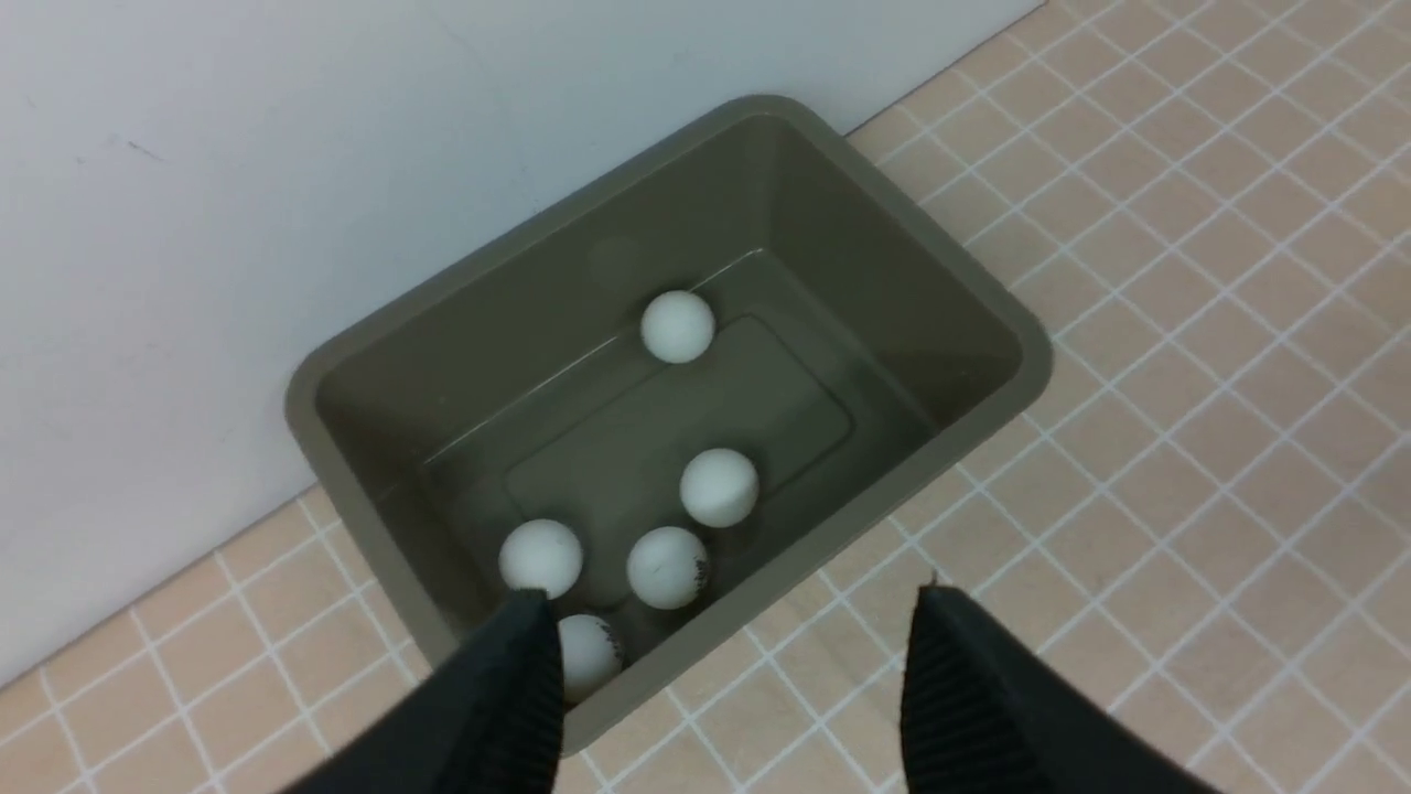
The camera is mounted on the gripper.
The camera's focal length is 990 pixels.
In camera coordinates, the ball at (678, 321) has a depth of 21in.
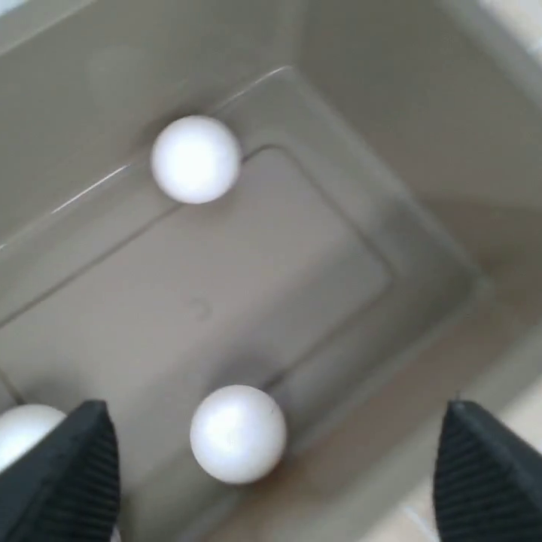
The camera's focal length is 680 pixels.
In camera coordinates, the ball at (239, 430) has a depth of 11in.
